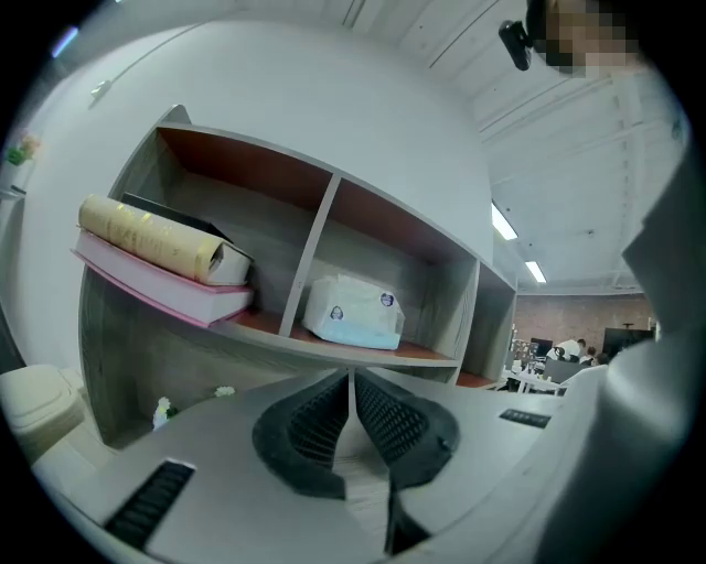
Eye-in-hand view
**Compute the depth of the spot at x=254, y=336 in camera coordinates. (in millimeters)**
154 mm

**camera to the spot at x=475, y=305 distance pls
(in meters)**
0.489 m

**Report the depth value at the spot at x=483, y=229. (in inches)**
21.8 in

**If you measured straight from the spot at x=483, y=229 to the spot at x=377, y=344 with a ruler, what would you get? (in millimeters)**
661 mm

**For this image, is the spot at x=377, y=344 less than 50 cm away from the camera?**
yes

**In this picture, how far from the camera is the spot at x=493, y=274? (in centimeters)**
32.8 cm

